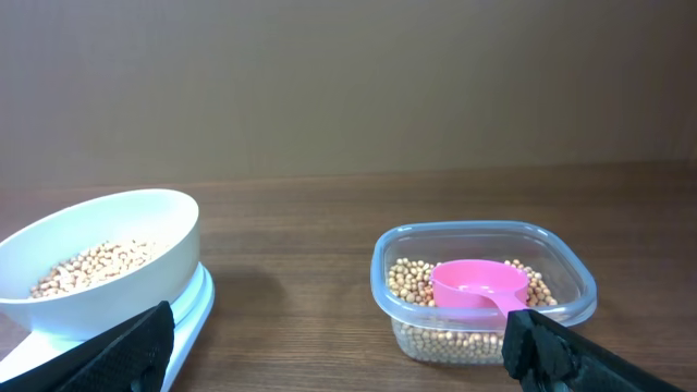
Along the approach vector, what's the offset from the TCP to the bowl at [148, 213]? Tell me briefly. About 0.263 meters.
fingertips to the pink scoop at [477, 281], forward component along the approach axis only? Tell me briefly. 0.179 meters more.
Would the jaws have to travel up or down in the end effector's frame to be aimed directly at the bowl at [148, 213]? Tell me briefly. Go down.
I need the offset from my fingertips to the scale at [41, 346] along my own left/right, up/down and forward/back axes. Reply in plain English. Approximately 0.260 meters to the left, 0.171 meters down and 0.145 meters forward.
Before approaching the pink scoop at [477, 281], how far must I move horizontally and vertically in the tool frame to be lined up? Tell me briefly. Shift 0.116 meters to the right and 0.126 meters down.
